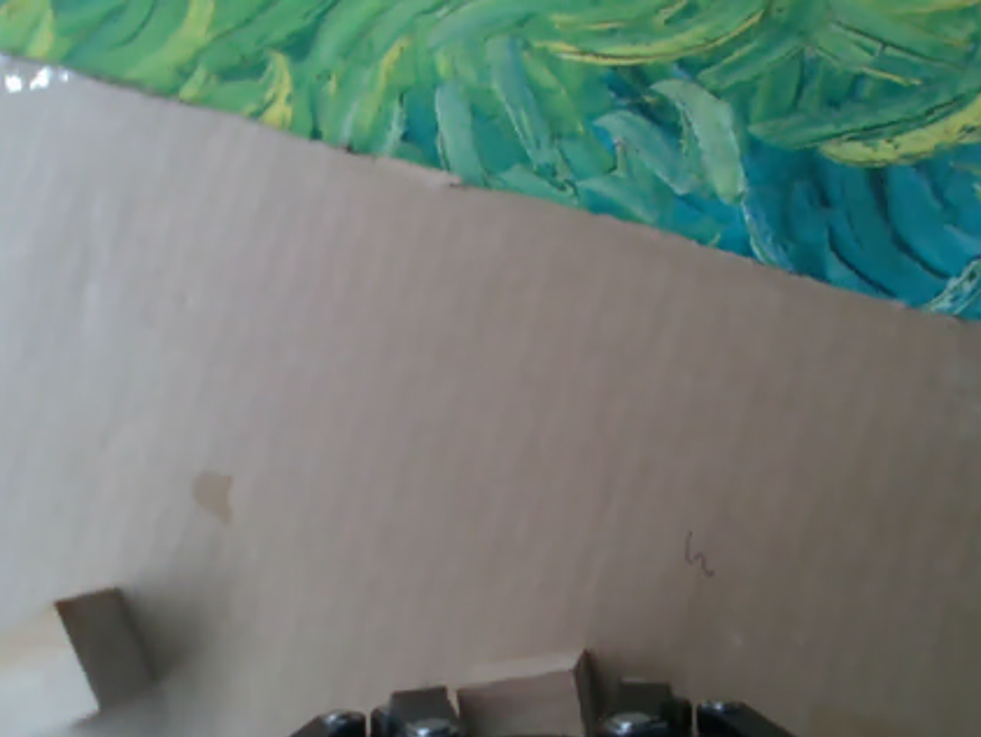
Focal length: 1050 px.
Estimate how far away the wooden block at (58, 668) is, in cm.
26.5
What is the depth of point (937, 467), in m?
0.278
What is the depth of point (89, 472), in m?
0.302
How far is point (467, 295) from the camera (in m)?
0.294
